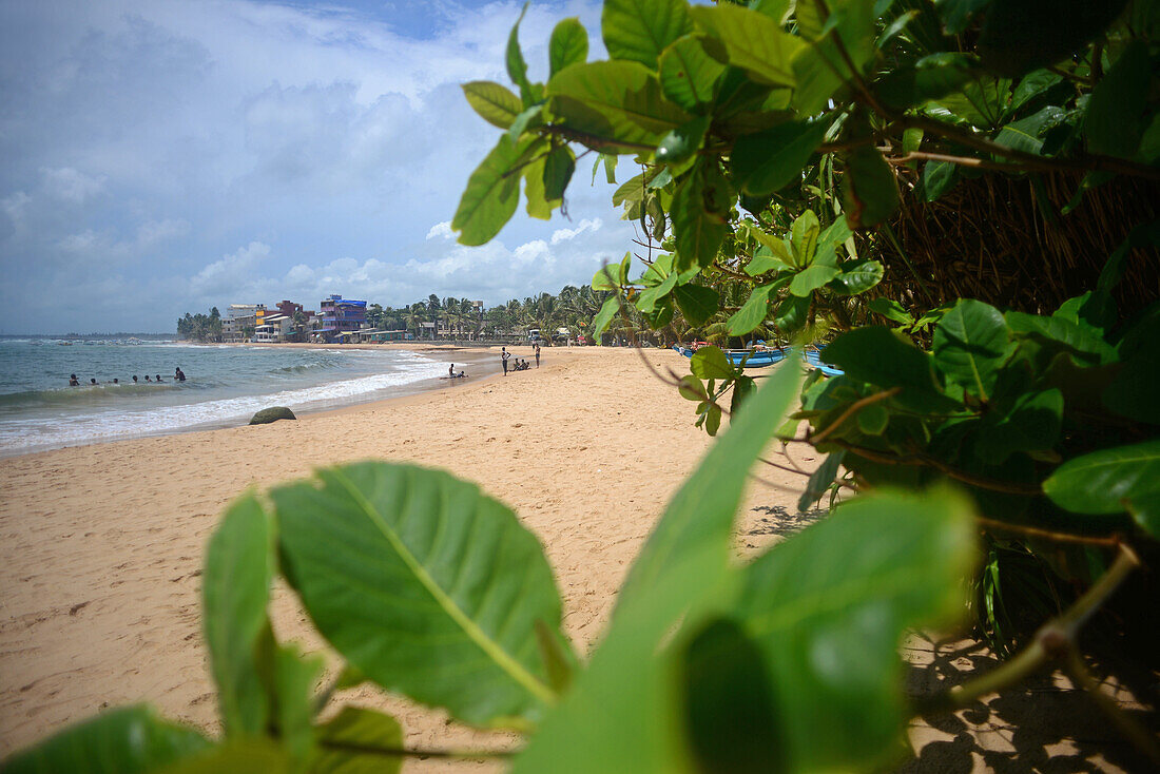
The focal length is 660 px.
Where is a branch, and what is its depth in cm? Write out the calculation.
Position in the image: (1042, 644)
Edges: (924, 712), (1139, 563)
Size in pixels = √((1139 - 924)² + (712 - 563)²) = 262 px
Physical size ≈ 22.0 cm
Distance from the camera = focal length · physical size / size in pixels = 660 · 22.0 / 262 = 55.4 cm
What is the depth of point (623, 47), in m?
0.776
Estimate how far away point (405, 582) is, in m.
0.607
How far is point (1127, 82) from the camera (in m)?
0.762
